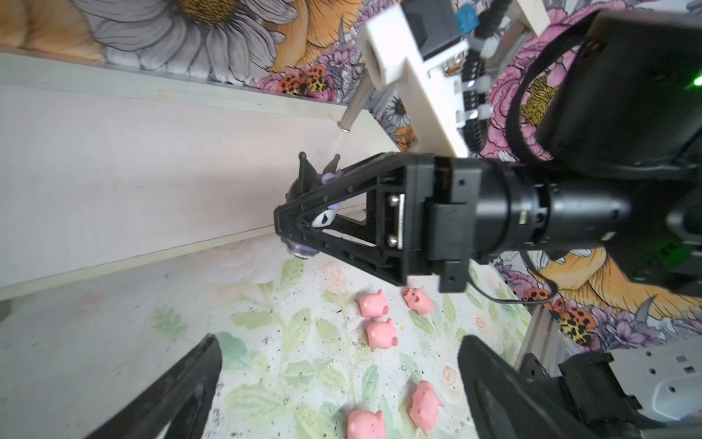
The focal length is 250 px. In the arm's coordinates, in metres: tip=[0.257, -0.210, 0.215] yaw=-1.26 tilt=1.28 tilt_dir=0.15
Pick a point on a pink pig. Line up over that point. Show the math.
Pink pig: pixel (366, 423)
Spot straight below the gripper: (233, 423)
Gap right in the image ≈ 0.127 m
Gap up in the image ≈ 0.004 m
Image right, in the arm's axes = (cos(yaw), sin(yaw)) = (cos(-1.26), sin(-1.26)) = (0.306, -0.952)
Image up, in the arm's axes = (-sin(yaw), cos(yaw)) = (0.952, 0.306)
Move = gap right × image right + gap up × image up = 0.127 × (0.306, -0.952) + 0.004 × (0.952, 0.306) = (0.043, -0.120) m
Goal = tip + move = (0.257, -0.210) + (0.043, -0.120) = (0.300, -0.330) m
Length of the move = √(0.043² + (-0.120)²) = 0.127 m
Lined up before moving (within 0.02 m)? 0.127 ≥ 0.02, so no
